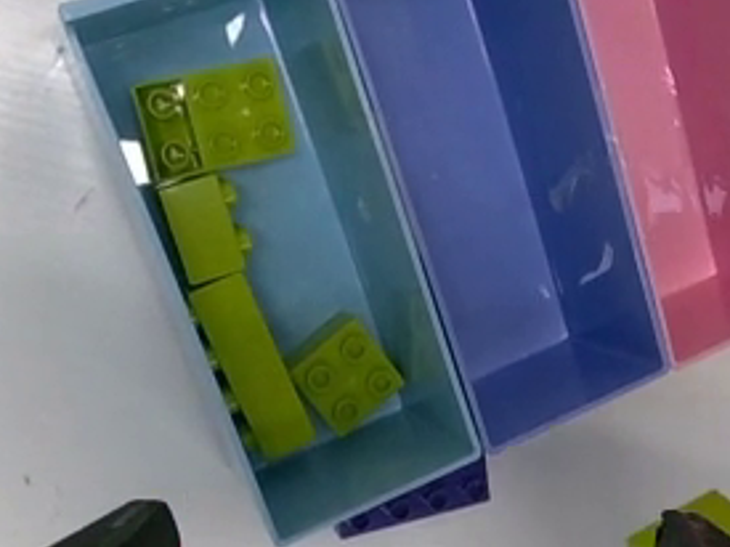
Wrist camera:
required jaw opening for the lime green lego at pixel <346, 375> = 3.2 cm
